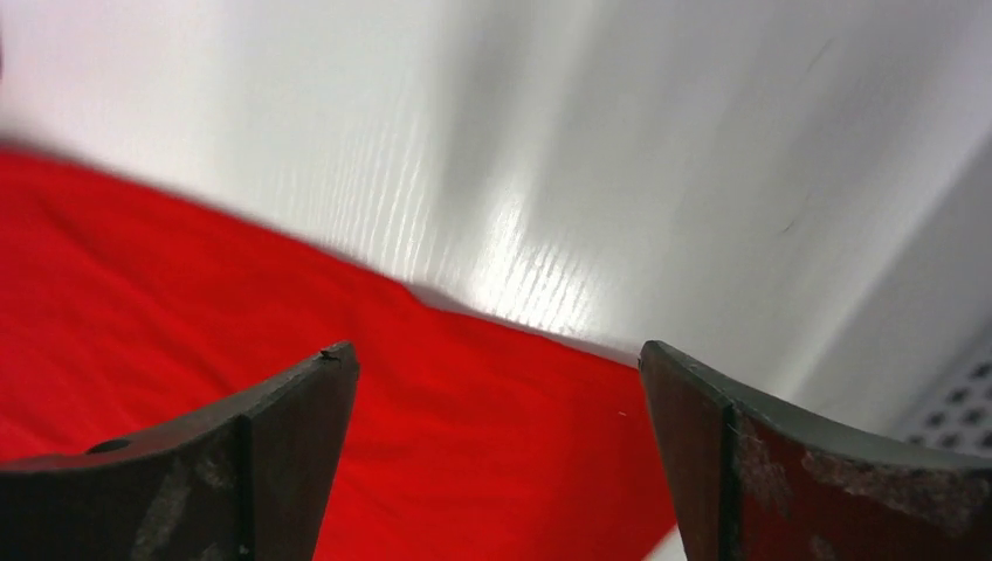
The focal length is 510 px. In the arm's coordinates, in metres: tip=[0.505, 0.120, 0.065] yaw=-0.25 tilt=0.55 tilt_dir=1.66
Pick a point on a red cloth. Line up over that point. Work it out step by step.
Red cloth: pixel (166, 303)
Going straight down, the gripper lands at: (529, 281)
Gap right in the picture ≈ -0.179 m
Gap up in the picture ≈ -0.022 m
Picture right, in the arm's axes = (cos(yaw), sin(yaw)) = (cos(-0.25), sin(-0.25)) = (0.969, -0.247)
Picture up, in the arm's axes = (-sin(yaw), cos(yaw)) = (0.247, 0.969)
Move = gap right × picture right + gap up × picture up = -0.179 × (0.969, -0.247) + (-0.022) × (0.247, 0.969) = (-0.179, 0.023) m
Goal = tip + move = (0.505, 0.120) + (-0.179, 0.023) = (0.326, 0.143) m
Length of the move = √((-0.179)² + 0.023²) = 0.180 m
Lined up before moving (within 0.02 m)? 0.180 ≥ 0.02, so no
